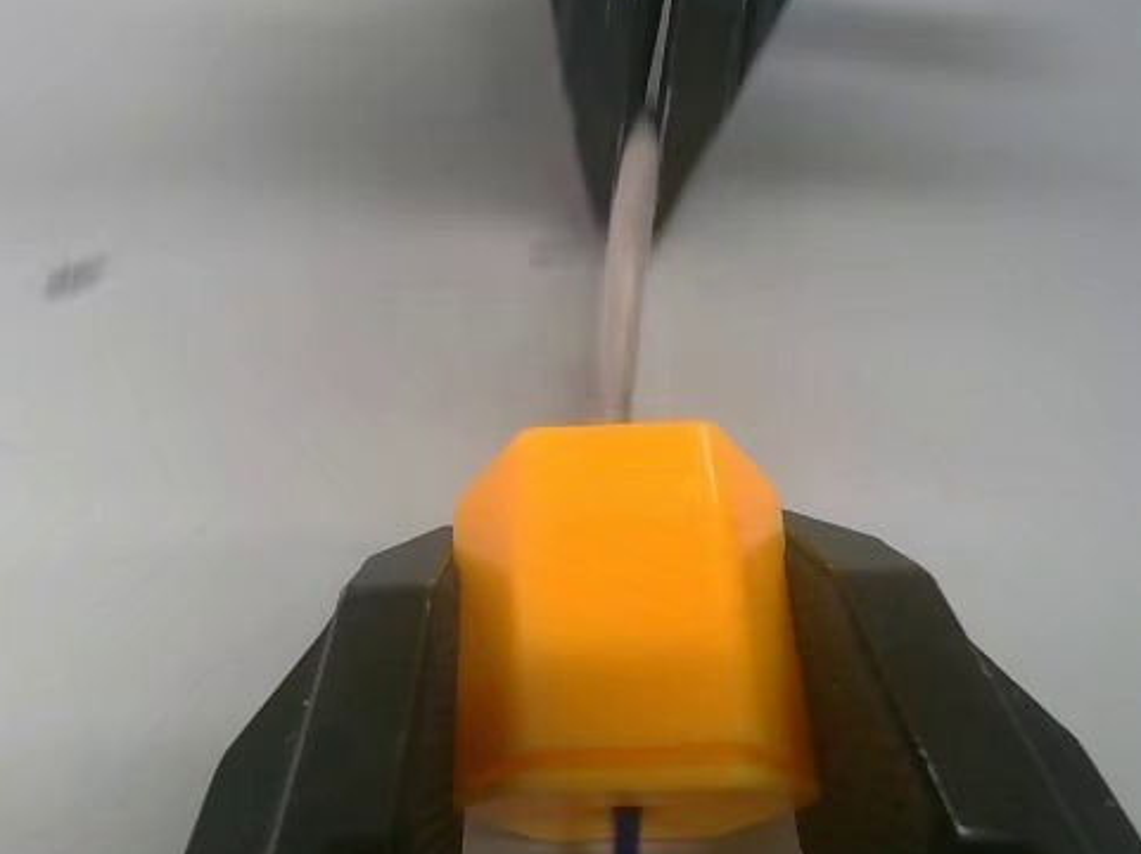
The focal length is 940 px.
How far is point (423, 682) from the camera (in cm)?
6.8
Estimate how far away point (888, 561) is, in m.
0.08
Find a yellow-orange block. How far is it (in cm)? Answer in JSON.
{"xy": [627, 620], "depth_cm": 7.6}
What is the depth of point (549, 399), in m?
0.11
